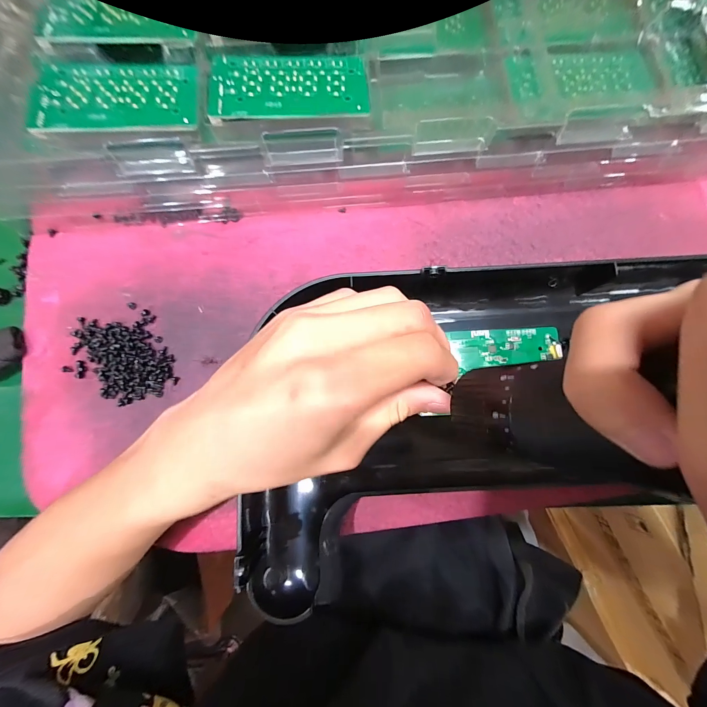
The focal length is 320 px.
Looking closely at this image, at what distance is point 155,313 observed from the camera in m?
0.245

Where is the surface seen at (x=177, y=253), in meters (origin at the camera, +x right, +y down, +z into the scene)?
(-0.140, -0.080, 0.252)

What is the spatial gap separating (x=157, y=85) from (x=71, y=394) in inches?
8.89

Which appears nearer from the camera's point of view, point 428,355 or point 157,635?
point 428,355

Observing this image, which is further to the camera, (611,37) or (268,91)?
(611,37)

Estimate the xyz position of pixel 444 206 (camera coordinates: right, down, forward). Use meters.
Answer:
(0.075, -0.121, 0.261)

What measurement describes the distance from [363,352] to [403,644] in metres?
0.280

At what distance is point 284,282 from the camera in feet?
0.814

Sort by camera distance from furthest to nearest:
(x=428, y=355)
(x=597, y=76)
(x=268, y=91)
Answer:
(x=597, y=76) → (x=268, y=91) → (x=428, y=355)

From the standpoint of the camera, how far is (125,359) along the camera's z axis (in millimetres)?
231

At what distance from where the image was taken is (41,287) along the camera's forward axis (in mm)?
245

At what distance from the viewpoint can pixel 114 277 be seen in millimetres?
245

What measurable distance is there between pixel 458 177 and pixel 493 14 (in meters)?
0.125

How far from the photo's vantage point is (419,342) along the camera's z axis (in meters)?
0.119

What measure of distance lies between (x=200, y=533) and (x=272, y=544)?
56mm

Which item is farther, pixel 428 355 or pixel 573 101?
pixel 573 101

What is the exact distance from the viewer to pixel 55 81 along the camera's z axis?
212 millimetres

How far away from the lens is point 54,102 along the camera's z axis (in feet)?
0.679

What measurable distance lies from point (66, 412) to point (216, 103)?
240 mm

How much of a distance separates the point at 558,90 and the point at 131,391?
381mm

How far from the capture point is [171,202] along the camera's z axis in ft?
0.812

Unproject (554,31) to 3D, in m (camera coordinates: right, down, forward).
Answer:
(0.156, -0.249, 0.245)

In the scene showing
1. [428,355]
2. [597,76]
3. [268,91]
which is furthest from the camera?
[597,76]
